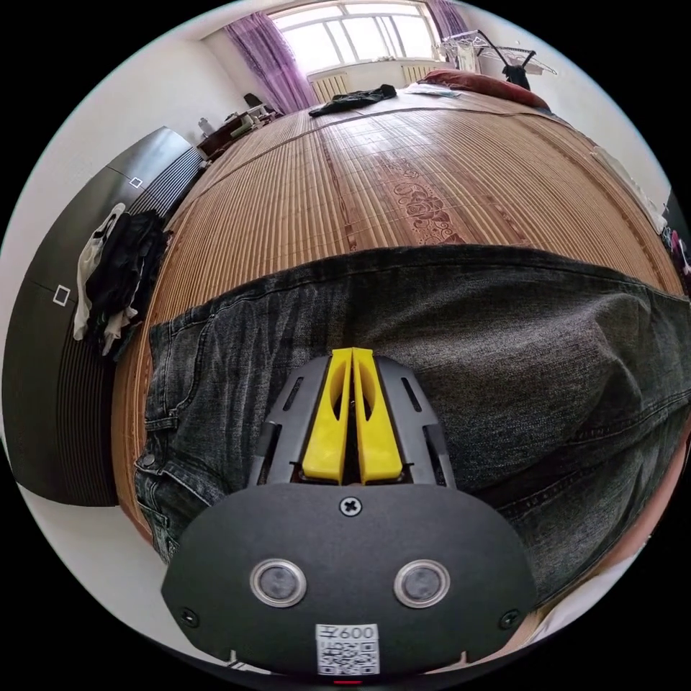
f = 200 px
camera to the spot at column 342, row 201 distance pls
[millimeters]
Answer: 246 mm
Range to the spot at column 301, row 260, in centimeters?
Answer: 22.9 cm
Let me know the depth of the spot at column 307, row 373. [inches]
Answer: 4.1 in
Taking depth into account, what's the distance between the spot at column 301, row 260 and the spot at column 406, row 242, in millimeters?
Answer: 123 mm
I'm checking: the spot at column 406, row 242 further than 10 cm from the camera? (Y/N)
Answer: Y
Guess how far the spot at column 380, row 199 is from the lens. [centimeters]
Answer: 22.7 cm
